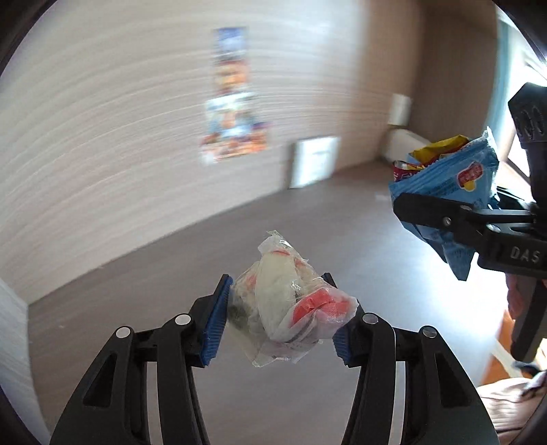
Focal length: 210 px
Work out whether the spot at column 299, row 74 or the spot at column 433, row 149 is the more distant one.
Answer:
The spot at column 299, row 74.
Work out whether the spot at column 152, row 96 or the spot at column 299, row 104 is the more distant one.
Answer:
The spot at column 299, row 104.
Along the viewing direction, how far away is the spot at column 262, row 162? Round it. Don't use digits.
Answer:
Thirty centimetres.
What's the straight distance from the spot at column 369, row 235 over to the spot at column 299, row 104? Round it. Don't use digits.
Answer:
Twenty-two centimetres.
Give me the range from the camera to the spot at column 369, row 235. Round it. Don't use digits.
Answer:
Twenty-eight centimetres.
